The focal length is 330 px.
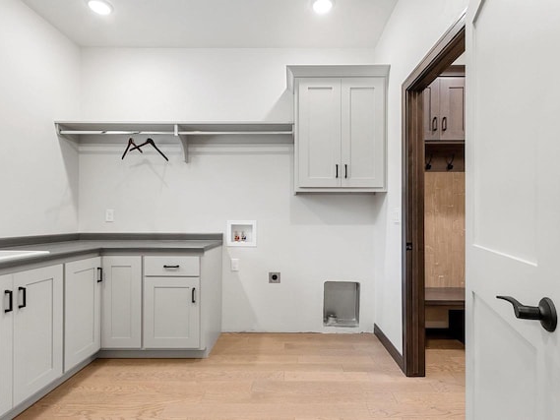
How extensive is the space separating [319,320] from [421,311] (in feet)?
3.46

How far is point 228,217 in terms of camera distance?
3009mm

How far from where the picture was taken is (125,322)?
241cm

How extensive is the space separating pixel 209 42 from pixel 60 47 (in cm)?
121

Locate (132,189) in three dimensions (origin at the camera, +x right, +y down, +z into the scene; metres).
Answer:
(-1.33, -0.19, 3.00)

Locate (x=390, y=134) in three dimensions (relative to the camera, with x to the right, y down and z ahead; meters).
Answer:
(0.85, -0.59, 2.58)

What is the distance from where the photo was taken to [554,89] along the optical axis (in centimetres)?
67

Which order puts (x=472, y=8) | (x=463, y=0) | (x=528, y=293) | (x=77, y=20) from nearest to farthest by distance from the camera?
(x=528, y=293), (x=472, y=8), (x=463, y=0), (x=77, y=20)

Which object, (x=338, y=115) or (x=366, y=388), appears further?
(x=338, y=115)

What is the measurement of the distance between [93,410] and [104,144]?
6.97 ft

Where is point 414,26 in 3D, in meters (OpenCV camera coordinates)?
(0.84, -1.15, 2.08)

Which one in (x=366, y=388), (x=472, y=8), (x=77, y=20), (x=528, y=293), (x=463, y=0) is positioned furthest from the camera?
(x=77, y=20)

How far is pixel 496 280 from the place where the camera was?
925mm

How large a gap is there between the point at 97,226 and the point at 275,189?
1622 mm

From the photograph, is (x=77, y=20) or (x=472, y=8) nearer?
(x=472, y=8)

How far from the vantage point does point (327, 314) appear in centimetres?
310

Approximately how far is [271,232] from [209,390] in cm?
137

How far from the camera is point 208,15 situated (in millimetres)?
2503

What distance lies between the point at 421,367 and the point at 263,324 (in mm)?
1363

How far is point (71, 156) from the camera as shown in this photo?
2894 millimetres

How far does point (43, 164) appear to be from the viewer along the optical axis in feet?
8.40

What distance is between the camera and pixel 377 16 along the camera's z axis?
99.1 inches

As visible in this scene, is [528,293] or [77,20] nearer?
[528,293]
